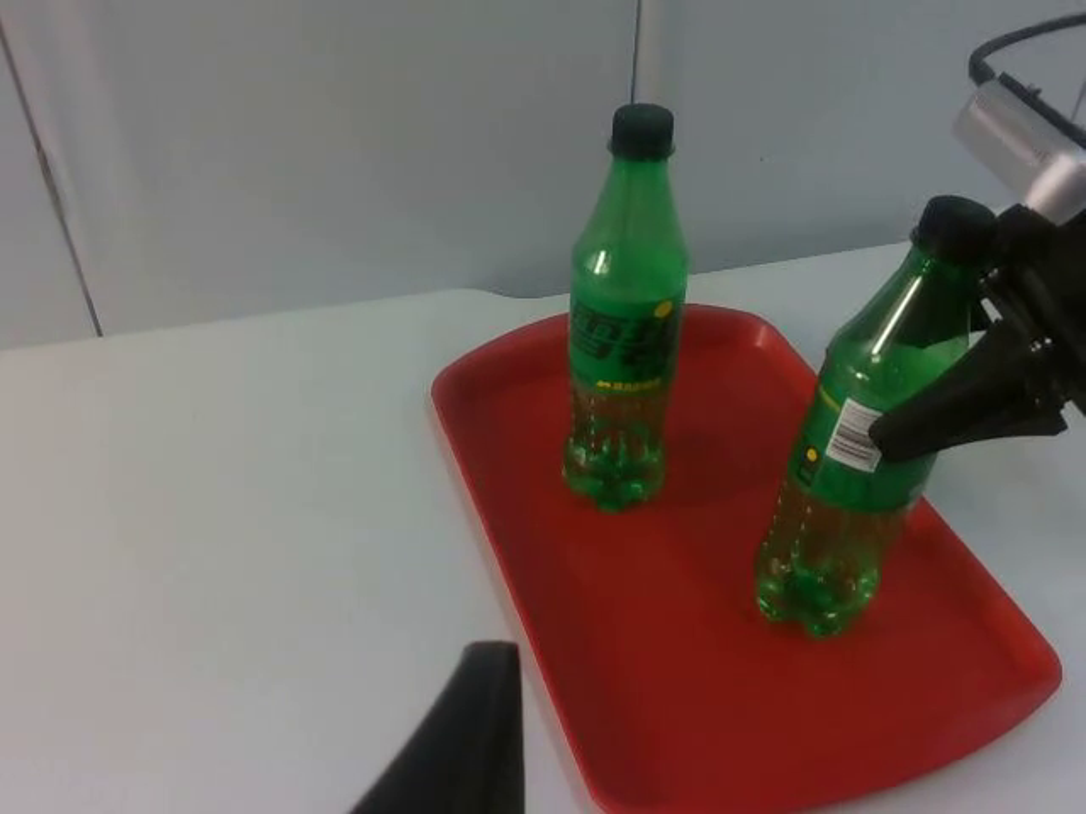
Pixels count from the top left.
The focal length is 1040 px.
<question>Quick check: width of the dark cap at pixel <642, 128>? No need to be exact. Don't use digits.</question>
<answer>Three centimetres</answer>
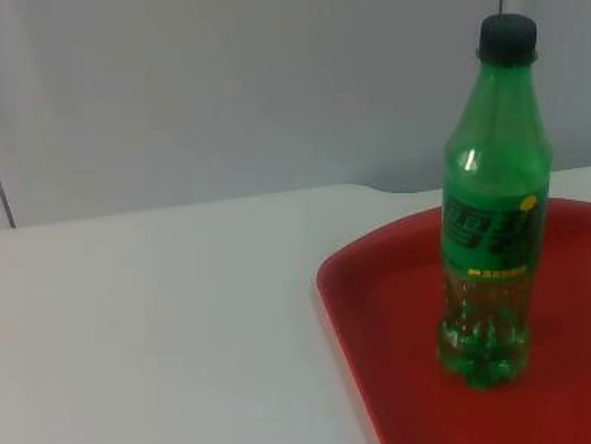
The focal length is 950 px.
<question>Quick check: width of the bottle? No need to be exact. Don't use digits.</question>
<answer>Six centimetres</answer>
